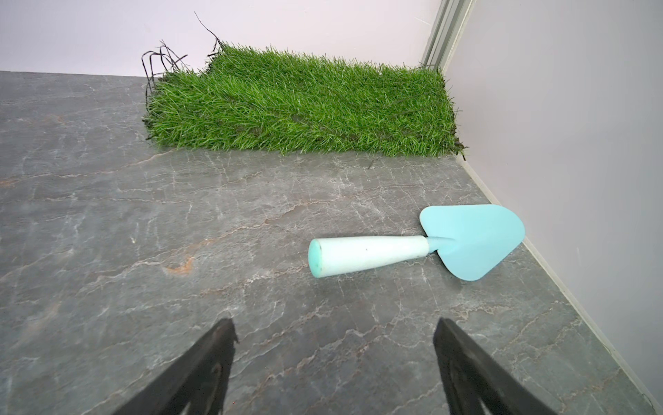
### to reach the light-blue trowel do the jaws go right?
yep

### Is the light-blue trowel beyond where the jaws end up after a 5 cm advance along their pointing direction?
yep

